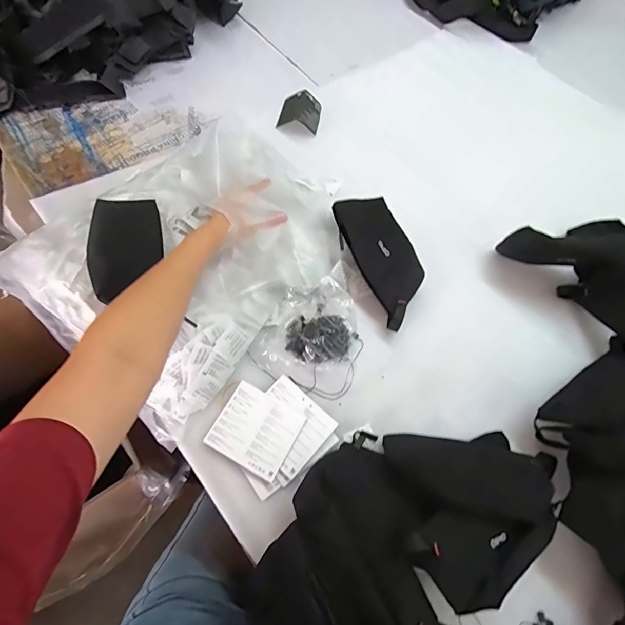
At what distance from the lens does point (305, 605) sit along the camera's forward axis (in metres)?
0.37

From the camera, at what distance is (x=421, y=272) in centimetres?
57.9

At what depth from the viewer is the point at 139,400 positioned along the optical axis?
32.6 cm

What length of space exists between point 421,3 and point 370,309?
3.041ft

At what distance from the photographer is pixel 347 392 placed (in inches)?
20.72

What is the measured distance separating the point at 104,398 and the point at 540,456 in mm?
496

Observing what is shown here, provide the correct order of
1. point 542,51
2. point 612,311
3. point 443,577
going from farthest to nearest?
point 542,51 > point 612,311 > point 443,577

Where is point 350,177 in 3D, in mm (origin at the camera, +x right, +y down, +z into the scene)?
(71, -256, 721)

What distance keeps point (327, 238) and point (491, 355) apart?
1.007ft

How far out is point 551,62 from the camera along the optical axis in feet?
3.90

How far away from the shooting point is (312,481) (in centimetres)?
42.4

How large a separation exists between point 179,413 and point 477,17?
45.42 inches

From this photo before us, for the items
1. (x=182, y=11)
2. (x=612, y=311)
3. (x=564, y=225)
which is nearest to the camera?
(x=612, y=311)

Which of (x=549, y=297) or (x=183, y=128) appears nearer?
(x=549, y=297)

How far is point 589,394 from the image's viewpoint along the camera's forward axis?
1.638ft

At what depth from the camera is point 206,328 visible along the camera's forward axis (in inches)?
19.10

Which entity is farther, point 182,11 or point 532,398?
point 182,11

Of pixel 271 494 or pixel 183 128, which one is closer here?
pixel 271 494

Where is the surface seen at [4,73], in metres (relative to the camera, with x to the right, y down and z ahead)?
(-0.572, -0.444, 0.709)

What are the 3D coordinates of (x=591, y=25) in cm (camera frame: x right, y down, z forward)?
(81.3, -83.5, 110.9)

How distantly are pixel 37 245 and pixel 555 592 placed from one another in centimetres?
77.8

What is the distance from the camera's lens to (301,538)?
40.0 centimetres

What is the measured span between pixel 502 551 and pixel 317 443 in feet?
0.76
